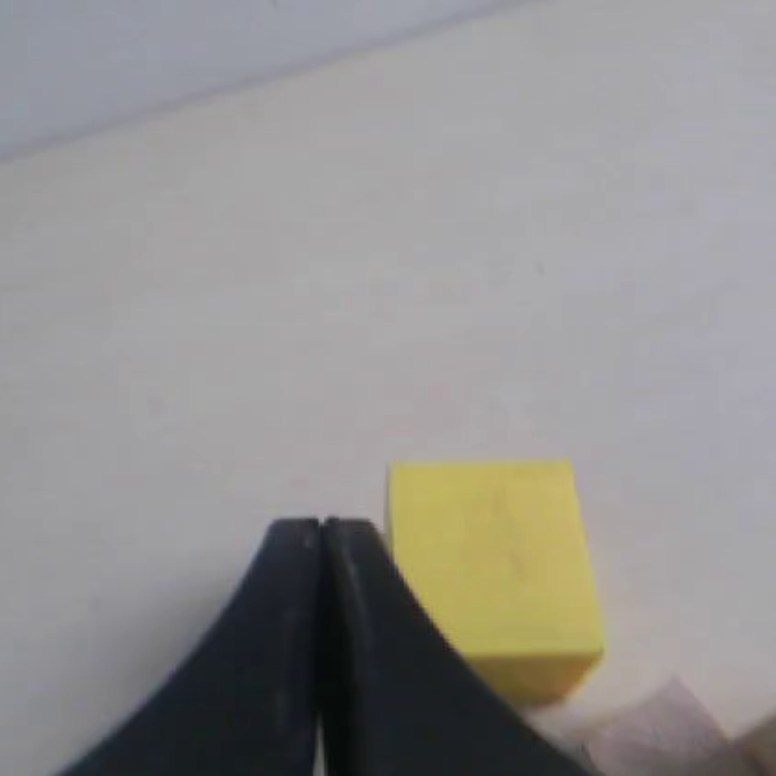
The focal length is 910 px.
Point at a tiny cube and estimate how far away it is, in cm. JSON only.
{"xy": [486, 534], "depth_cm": 28.1}
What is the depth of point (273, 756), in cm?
6.7
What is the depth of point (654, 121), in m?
0.448
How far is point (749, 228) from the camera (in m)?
0.414
